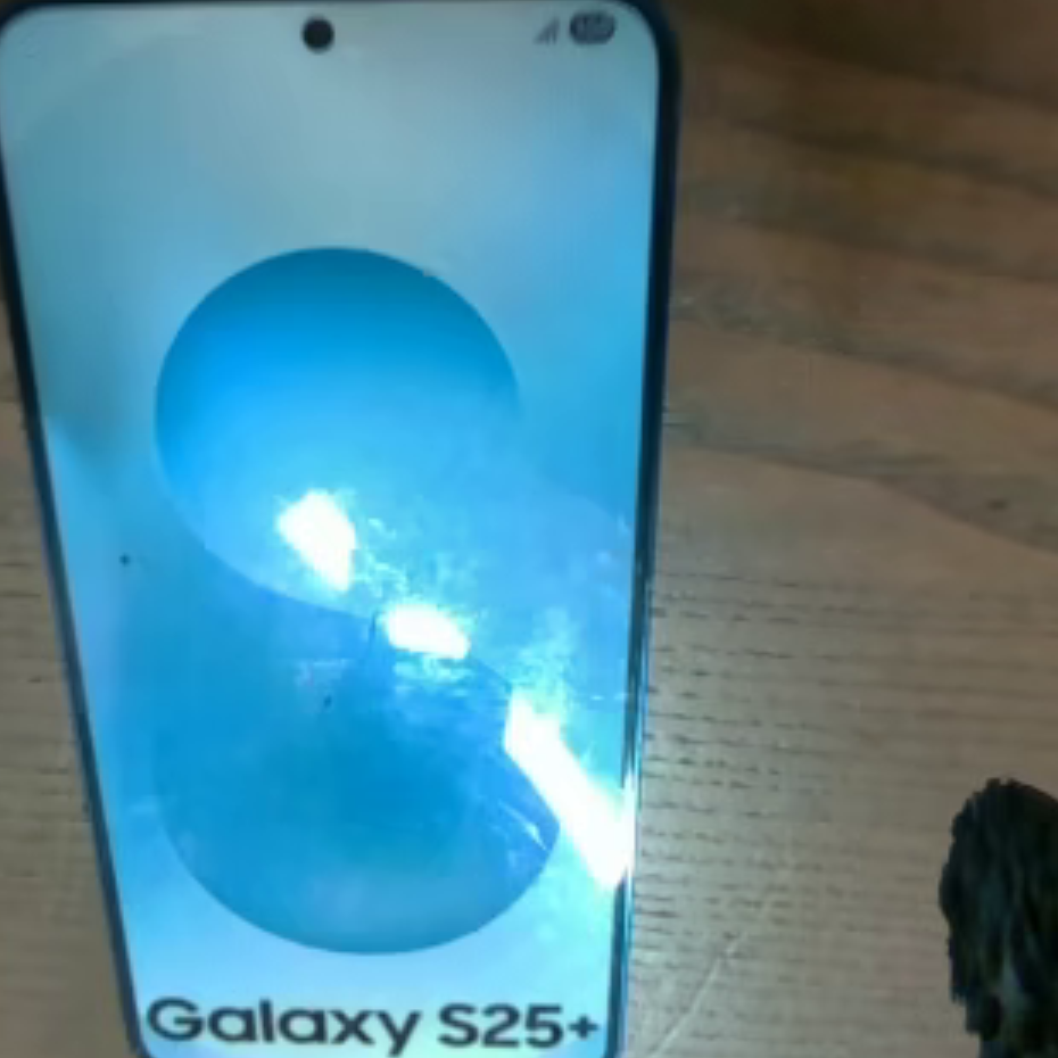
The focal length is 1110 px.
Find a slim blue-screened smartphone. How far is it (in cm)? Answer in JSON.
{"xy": [336, 179], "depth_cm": 12.1}
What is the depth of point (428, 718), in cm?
14.6
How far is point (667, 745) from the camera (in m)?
0.16
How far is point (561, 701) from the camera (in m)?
0.14
